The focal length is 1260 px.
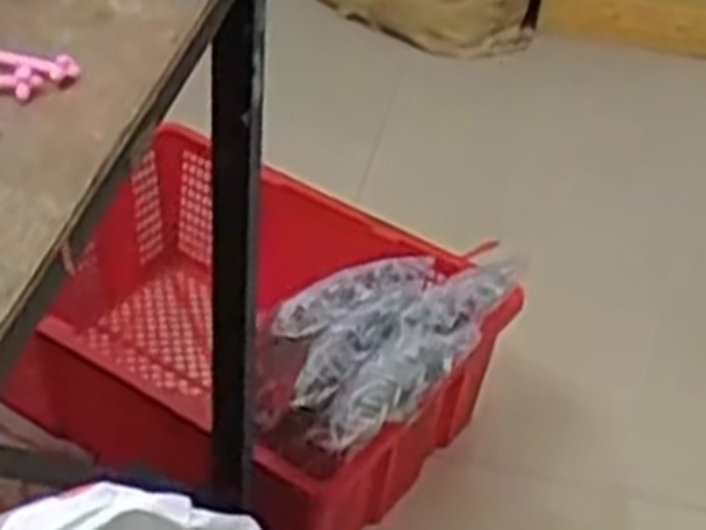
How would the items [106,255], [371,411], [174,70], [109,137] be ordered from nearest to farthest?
[109,137]
[174,70]
[371,411]
[106,255]

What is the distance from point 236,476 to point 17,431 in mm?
359

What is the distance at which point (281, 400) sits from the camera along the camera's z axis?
114.1 centimetres

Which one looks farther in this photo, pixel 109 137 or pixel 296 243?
pixel 296 243

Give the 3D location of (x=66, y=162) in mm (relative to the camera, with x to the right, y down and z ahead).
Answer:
(-119, -43, 526)

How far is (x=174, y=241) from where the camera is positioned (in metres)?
1.64

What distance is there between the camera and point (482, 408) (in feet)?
4.68

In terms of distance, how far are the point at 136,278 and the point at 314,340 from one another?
1.627 ft

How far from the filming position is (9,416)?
4.564ft

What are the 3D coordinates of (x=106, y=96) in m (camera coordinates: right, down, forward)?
(-0.111, -0.076, 0.567)

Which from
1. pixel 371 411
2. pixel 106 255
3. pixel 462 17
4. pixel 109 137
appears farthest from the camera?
pixel 462 17

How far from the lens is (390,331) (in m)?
1.20

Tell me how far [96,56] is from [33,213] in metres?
0.12

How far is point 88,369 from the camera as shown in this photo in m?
1.26

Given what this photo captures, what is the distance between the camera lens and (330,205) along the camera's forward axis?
1422 mm

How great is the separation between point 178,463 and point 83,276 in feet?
1.06

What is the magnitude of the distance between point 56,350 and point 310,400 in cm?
30.3

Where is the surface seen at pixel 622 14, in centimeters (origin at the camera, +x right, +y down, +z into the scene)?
(48.7, -45.3, 227.3)

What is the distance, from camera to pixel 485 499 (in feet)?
4.62

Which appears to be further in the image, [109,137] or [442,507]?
[442,507]

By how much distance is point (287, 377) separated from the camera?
3.792 feet

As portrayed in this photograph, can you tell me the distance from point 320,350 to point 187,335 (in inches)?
17.86

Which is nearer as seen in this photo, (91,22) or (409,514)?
(91,22)
